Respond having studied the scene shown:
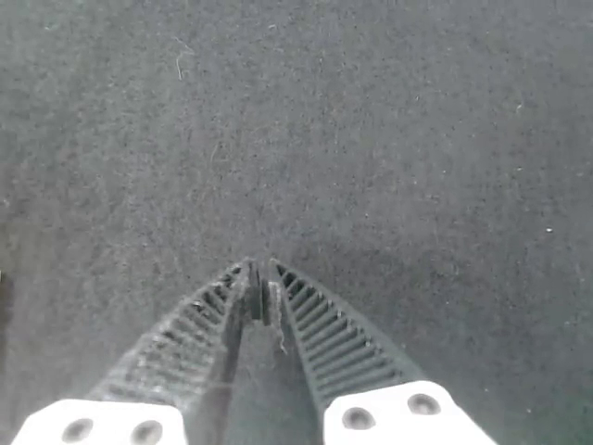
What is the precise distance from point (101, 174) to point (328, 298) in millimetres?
94

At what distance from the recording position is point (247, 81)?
0.156m

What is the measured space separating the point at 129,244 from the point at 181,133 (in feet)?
0.142

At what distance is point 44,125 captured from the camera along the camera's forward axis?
151 mm

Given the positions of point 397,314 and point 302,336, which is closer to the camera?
point 302,336

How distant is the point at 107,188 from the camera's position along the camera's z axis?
0.485 feet

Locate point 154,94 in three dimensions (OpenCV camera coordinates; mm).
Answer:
(-50, -45, 154)

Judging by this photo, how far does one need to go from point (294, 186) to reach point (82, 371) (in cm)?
9.3

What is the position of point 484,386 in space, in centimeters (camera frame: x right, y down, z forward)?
(6.4, 5.6, 14.0)

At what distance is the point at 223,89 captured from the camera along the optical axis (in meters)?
0.155

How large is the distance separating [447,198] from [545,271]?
4.1 centimetres

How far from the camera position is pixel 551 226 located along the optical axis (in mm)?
150

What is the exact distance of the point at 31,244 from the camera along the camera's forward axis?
0.144 m

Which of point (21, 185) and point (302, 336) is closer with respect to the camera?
point (302, 336)

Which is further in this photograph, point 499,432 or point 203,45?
point 203,45

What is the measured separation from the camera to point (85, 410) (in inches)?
2.93

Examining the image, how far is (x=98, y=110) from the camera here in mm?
152

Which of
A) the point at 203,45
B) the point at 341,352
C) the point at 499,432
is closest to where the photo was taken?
the point at 341,352

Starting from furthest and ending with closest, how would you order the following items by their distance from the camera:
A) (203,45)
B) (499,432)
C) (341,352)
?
(203,45)
(499,432)
(341,352)

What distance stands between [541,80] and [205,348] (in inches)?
6.10

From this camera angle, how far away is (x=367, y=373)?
0.279 feet

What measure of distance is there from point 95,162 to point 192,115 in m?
0.038

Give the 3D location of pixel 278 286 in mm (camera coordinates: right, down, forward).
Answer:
(-3, 19, 114)
